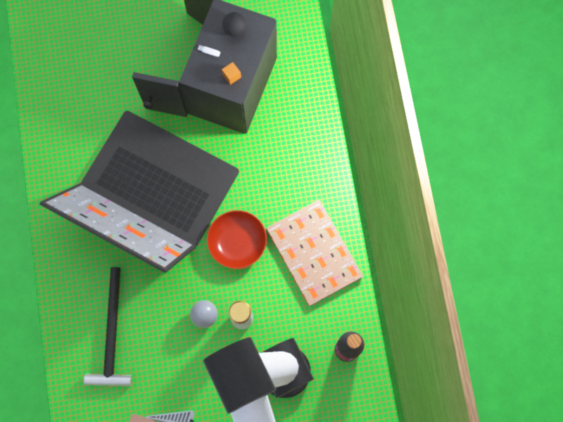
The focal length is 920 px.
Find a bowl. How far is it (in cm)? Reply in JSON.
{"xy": [236, 239], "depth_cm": 228.5}
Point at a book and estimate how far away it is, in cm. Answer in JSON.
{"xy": [314, 252], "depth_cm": 226.1}
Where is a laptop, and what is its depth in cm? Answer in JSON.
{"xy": [148, 193], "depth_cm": 230.3}
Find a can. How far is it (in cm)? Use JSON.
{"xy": [241, 314], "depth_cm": 211.2}
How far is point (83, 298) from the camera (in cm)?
225.6
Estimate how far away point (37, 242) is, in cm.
228.8
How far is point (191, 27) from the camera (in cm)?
241.9
